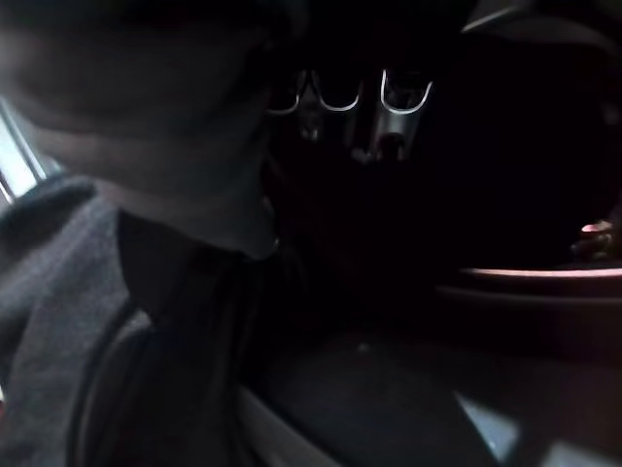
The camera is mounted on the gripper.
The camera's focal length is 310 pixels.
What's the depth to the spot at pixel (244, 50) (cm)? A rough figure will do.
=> 6 cm.
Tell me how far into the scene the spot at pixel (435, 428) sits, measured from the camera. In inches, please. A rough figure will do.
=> 5 in.
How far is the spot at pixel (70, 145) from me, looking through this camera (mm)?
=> 69 mm.
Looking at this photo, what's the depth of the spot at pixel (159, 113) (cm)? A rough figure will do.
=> 6 cm.
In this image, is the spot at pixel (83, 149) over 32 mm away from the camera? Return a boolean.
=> True
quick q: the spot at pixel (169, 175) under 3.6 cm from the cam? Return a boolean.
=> False
